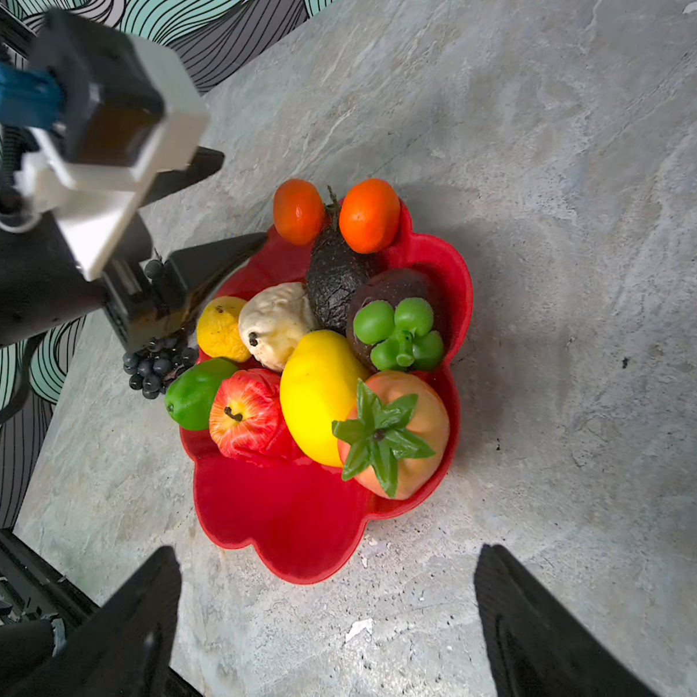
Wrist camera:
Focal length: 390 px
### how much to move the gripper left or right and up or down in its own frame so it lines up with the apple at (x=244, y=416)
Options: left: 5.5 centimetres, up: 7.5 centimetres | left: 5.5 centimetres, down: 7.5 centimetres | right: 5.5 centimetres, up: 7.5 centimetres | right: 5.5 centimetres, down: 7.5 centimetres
left: 5.5 centimetres, down: 7.5 centimetres

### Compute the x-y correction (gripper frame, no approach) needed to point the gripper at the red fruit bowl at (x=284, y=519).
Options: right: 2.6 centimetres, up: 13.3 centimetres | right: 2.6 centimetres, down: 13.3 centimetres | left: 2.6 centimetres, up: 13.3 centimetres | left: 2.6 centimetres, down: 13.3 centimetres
left: 2.6 centimetres, down: 13.3 centimetres

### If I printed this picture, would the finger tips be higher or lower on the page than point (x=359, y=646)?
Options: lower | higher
higher

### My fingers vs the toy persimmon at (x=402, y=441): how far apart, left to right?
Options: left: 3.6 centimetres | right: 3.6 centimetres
right: 3.6 centimetres

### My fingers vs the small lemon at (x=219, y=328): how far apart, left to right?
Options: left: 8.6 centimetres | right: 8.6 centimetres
left: 8.6 centimetres

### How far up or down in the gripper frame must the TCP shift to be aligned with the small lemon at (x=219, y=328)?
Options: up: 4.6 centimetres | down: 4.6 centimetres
down: 4.6 centimetres

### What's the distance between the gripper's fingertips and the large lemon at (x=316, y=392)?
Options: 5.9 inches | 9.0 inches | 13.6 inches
5.9 inches

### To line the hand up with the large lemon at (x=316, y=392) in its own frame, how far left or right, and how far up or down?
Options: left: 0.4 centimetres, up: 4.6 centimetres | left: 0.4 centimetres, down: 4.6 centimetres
left: 0.4 centimetres, down: 4.6 centimetres

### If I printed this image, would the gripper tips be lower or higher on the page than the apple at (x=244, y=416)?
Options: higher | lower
lower

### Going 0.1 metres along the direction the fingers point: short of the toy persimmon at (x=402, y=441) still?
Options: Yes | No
No

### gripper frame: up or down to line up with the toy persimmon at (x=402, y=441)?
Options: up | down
down

